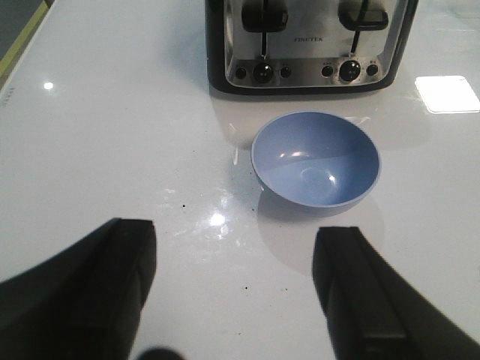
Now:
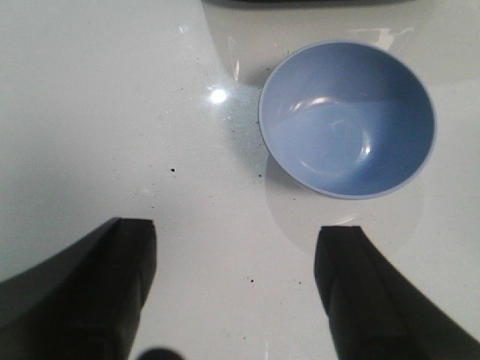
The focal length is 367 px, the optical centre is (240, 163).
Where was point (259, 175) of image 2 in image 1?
[252, 209]
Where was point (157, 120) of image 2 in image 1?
[173, 171]
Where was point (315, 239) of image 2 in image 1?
[298, 256]
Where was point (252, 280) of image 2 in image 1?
[246, 287]
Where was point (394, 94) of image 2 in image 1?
[352, 148]
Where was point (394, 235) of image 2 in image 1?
hidden
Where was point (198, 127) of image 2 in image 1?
[204, 176]
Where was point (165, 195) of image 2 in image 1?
[176, 223]
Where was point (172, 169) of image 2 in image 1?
[183, 205]
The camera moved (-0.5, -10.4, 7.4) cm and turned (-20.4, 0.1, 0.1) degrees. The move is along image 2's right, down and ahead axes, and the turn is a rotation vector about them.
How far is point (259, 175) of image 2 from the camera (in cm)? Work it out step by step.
Match in image 1: (252, 209)
Lens distortion: small
Corrected for the turn = (252, 209) rotated by (20.4, -0.1, -0.1) degrees = (252, 77)
Shift in y = 77 - 175 = -98 px
Pixels from centre = 77 - 163 = -86 px
Depth = (focal length · move down - pixels from centre · move ahead) / shift = (367 · (-10.4) - (-86) · 7.4) / (-98) = (-3816.8 - (-636.4)) / (-98) = -3180.4 / (-98) = 32.5 cm
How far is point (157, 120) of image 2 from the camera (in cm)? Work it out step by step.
Match in image 1: (173, 171)
Lens distortion: small
Corrected for the turn = (173, 171) rotated by (20.4, -0.1, -0.1) degrees = (168, 36)
Shift in y = 36 - 120 = -84 px
Pixels from centre = 36 - 163 = -127 px
Depth = (focal length · move down - pixels from centre · move ahead) / shift = (367 · (-10.4) - (-127) · 7.4) / (-84) = (-3816.8 - (-939.8)) / (-84) = -2877 / (-84) = 34.2 cm
